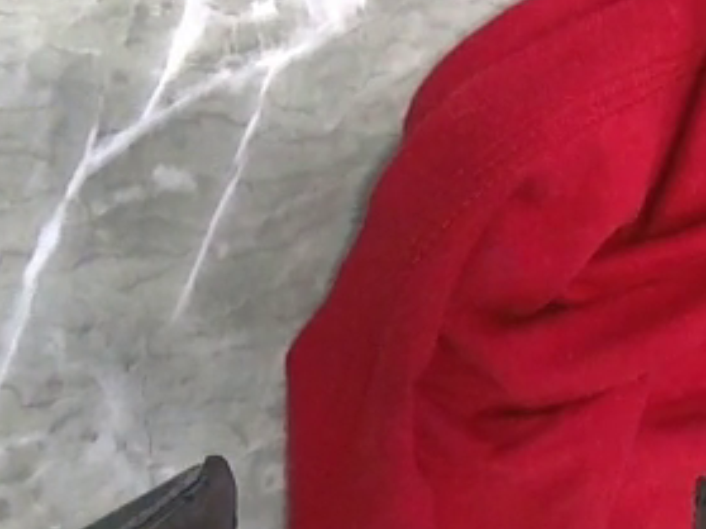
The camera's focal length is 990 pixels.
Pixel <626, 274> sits 244 mm from the camera.
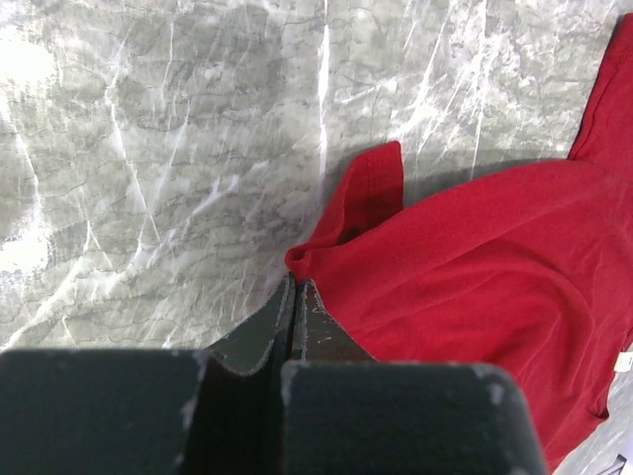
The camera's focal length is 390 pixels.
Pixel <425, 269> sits 225 mm from the camera.
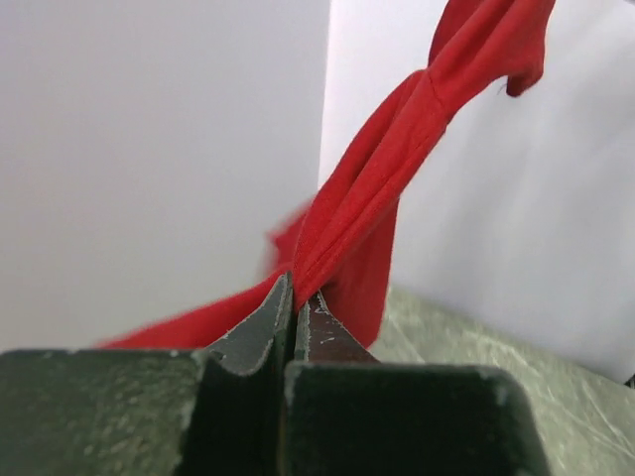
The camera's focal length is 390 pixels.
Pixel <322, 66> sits 733 mm from the camera.
